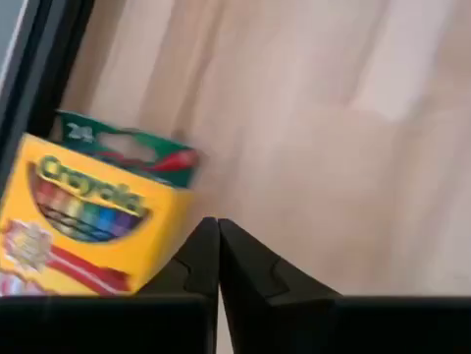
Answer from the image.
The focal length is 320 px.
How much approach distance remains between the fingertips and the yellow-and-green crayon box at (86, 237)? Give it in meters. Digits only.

0.019

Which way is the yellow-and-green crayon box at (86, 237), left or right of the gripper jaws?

left

